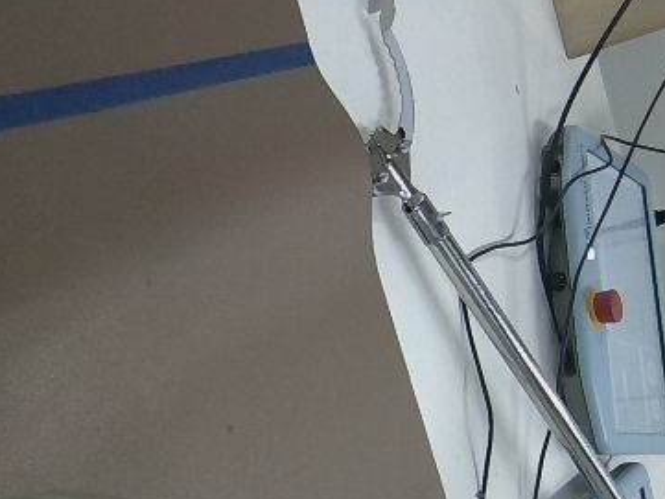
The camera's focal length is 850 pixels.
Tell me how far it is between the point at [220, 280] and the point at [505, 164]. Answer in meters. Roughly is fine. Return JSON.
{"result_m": 0.49}
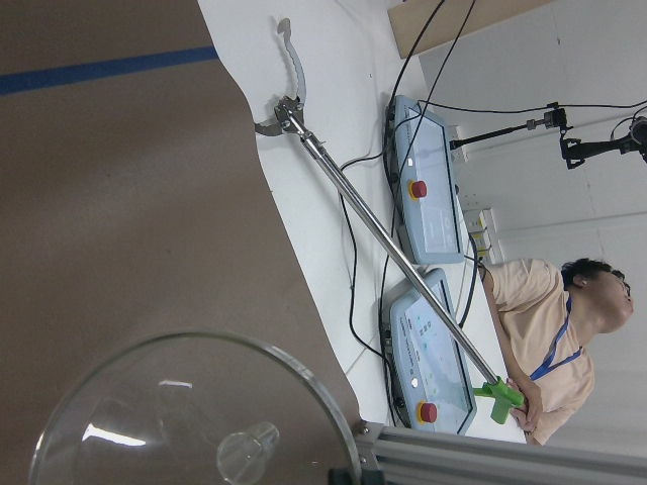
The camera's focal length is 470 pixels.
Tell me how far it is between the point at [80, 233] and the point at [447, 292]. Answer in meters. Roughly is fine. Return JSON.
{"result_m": 0.68}
